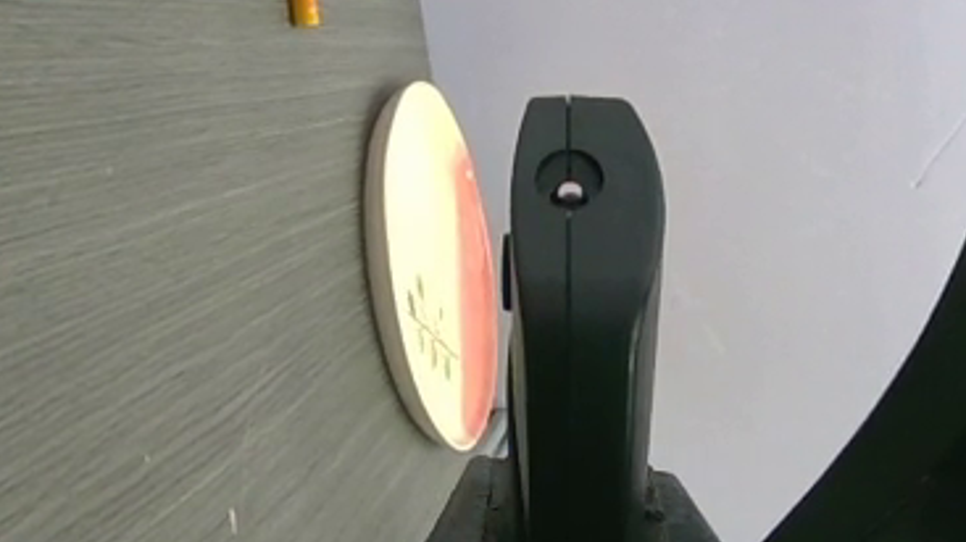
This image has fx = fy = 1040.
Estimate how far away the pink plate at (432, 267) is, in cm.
56.3
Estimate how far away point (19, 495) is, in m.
0.249
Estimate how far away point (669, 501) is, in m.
0.126
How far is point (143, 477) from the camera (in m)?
0.300
